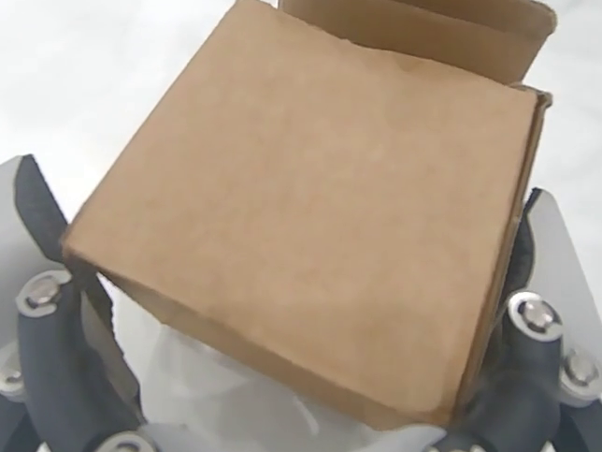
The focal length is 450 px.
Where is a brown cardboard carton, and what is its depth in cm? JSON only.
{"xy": [315, 205], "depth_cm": 9.4}
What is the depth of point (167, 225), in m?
0.091
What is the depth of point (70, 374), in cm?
6.8
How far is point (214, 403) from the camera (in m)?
0.144
